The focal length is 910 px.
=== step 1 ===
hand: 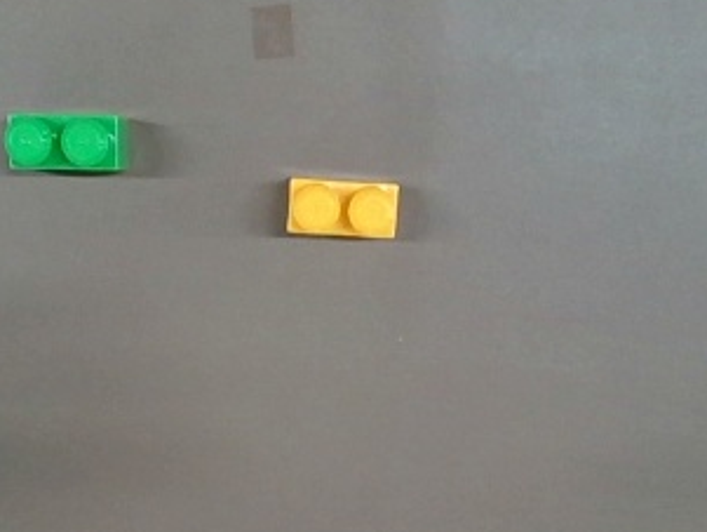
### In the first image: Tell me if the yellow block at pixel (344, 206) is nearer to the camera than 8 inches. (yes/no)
No.

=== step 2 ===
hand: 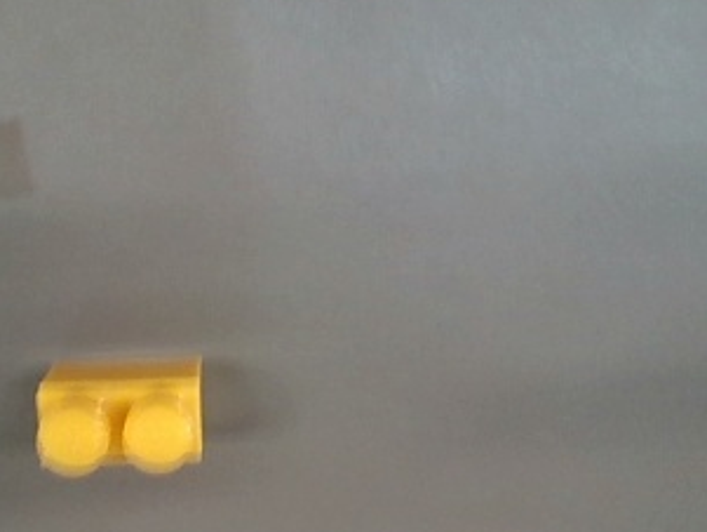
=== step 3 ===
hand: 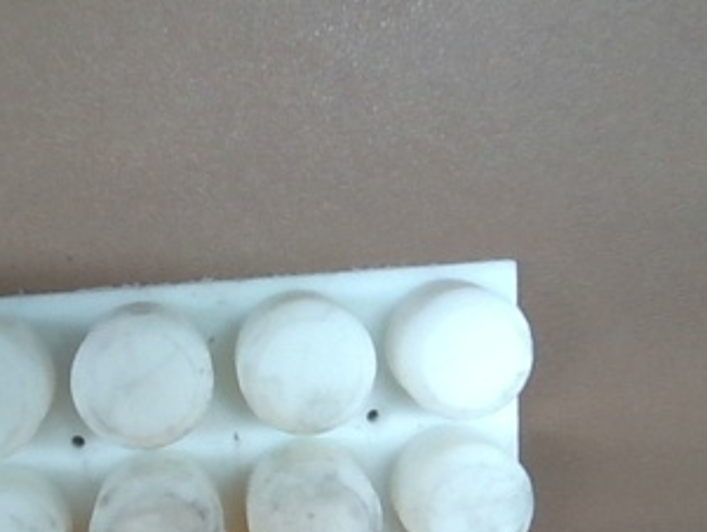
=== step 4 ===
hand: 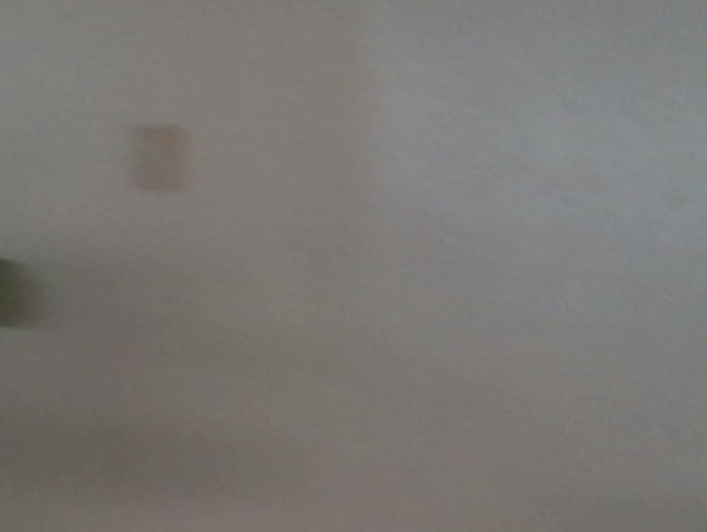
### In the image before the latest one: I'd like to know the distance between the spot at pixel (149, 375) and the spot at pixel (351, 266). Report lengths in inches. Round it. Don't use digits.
Two inches.

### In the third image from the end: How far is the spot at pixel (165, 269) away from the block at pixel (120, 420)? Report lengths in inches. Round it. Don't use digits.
Three inches.

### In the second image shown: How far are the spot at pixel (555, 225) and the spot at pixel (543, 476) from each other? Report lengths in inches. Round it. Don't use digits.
Four inches.

